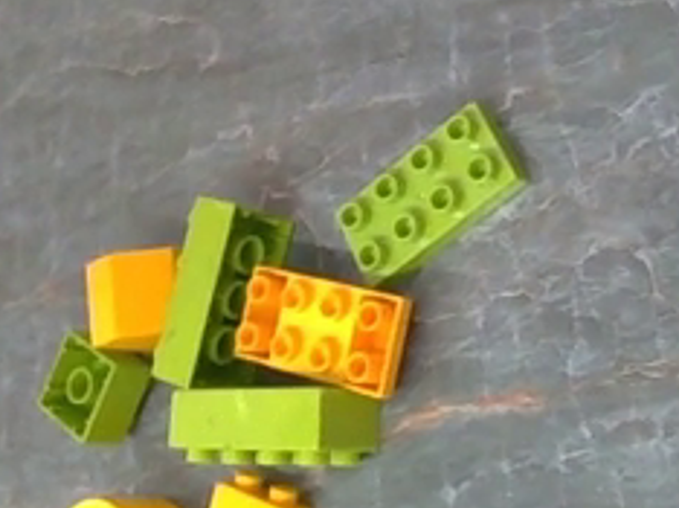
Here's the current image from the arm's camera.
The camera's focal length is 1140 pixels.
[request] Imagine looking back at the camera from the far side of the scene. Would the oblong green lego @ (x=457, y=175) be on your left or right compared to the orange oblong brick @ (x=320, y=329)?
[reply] left
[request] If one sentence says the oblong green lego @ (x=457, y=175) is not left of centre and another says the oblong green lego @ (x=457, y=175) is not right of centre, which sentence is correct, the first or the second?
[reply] the first
